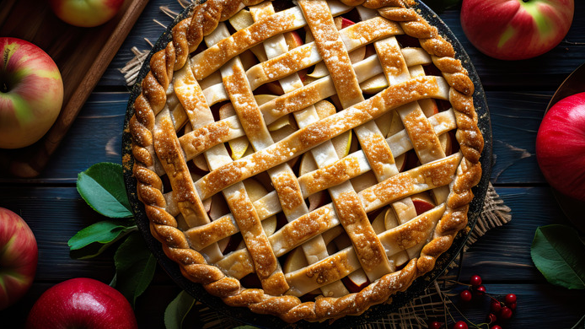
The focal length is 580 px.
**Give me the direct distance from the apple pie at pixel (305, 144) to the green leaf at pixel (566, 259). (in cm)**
roughly 23.3 centimeters

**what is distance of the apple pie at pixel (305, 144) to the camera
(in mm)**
roughly 382 millimeters

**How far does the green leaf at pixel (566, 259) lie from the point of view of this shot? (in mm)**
roughly 454 millimeters

